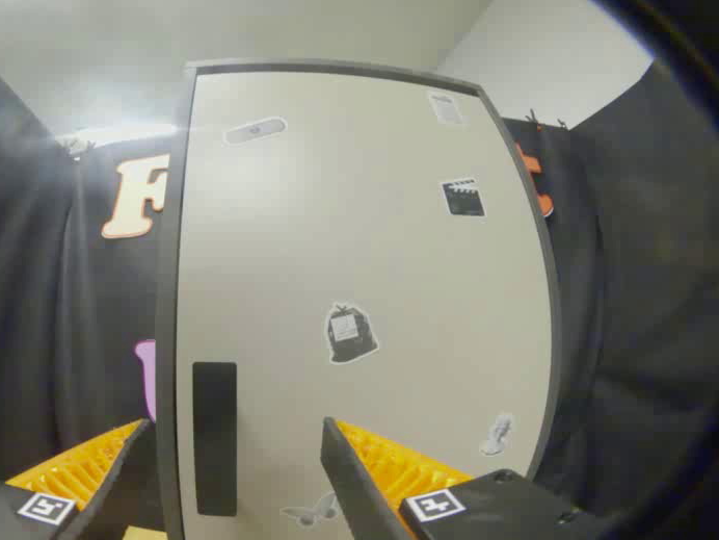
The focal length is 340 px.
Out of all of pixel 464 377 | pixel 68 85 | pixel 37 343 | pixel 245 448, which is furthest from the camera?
pixel 68 85

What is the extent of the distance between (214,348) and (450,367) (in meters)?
0.186

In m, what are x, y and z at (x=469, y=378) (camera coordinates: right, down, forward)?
(0.099, 0.099, 0.267)

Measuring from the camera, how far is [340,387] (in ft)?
0.776

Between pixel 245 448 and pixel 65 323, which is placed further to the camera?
pixel 65 323

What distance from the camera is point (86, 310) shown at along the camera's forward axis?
0.641 m

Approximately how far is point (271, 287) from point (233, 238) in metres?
0.052

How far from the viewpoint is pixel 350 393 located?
0.780ft

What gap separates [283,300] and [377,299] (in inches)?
2.81

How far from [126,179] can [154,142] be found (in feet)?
0.598

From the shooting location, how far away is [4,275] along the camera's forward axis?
0.433 m

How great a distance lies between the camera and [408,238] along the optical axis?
0.905 ft

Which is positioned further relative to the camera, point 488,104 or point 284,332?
point 488,104

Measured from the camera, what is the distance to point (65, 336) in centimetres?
61.6

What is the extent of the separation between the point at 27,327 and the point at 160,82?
1796 mm

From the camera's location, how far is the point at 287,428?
220mm

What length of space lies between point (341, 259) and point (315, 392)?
0.114 meters

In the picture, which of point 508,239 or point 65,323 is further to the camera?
point 65,323

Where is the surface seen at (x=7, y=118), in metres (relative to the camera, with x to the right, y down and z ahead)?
(-0.726, -0.435, 0.372)

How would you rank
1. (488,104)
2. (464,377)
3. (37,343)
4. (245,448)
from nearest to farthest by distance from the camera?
(245,448) < (464,377) < (488,104) < (37,343)

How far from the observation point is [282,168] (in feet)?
0.865

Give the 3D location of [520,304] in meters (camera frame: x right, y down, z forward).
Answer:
(0.155, 0.033, 0.295)

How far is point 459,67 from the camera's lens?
1.495 meters
